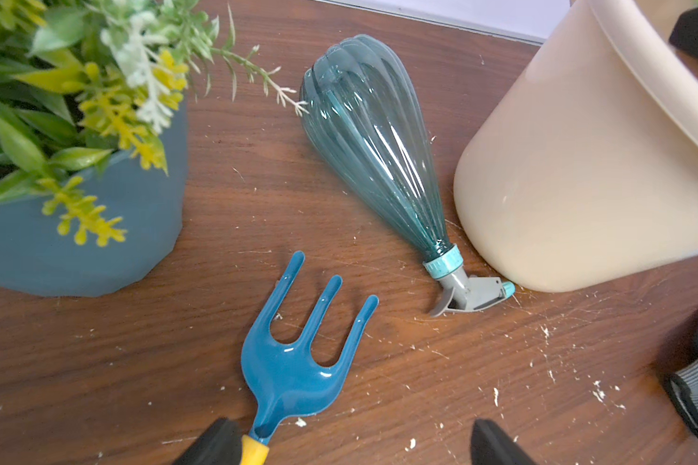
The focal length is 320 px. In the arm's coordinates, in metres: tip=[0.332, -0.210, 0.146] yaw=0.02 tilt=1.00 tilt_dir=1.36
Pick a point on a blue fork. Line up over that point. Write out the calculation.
Blue fork: at (296, 387)
Going straight down, the gripper lands at: (284, 424)
Error right in the picture ≈ 0.004 m
Error up in the picture ≈ 0.019 m
Picture right, in the arm's axes = (cos(yaw), sin(yaw)) = (cos(0.02), sin(0.02)) = (1.000, 0.020)
Picture up, in the arm's axes = (-sin(yaw), cos(yaw)) = (-0.020, 1.000)
Move = error right × picture right + error up × picture up = 0.004 × (1.000, 0.020) + 0.019 × (-0.020, 1.000) = (0.004, 0.019) m
Target = tip + move = (0.332, -0.210) + (0.004, 0.019) = (0.336, -0.191) m
Distance to move = √(0.004² + 0.019²) = 0.019 m
Lined up already (within 0.02 m)? 0.019 < 0.02, so yes
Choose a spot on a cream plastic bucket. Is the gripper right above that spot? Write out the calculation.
Cream plastic bucket: at (612, 176)
Going straight down, the gripper lands at: (284, 424)
Error right in the picture ≈ 0.152 m
Error up in the picture ≈ 0.116 m
Picture right, in the arm's axes = (cos(yaw), sin(yaw)) = (cos(0.02), sin(0.02)) = (1.000, 0.020)
Picture up, in the arm's axes = (-sin(yaw), cos(yaw)) = (-0.020, 1.000)
Move = error right × picture right + error up × picture up = 0.152 × (1.000, 0.020) + 0.116 × (-0.020, 1.000) = (0.150, 0.119) m
Target = tip + move = (0.332, -0.210) + (0.150, 0.119) = (0.482, -0.091) m
Distance to move = √(0.150² + 0.119²) = 0.191 m
Lined up (within 0.02 m)? 0.191 ≥ 0.02, so no
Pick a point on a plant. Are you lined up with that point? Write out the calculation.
Plant: at (49, 50)
Going straight down, the gripper lands at: (284, 424)
Error right in the picture ≈ -0.091 m
Error up in the picture ≈ 0.075 m
Picture right, in the arm's axes = (cos(yaw), sin(yaw)) = (cos(0.02), sin(0.02)) = (1.000, 0.020)
Picture up, in the arm's axes = (-sin(yaw), cos(yaw)) = (-0.020, 1.000)
Move = error right × picture right + error up × picture up = -0.091 × (1.000, 0.020) + 0.075 × (-0.020, 1.000) = (-0.092, 0.073) m
Target = tip + move = (0.332, -0.210) + (-0.092, 0.073) = (0.240, -0.137) m
Distance to move = √((-0.092)² + 0.073²) = 0.117 m
Lined up (within 0.02 m)? 0.117 ≥ 0.02, so no
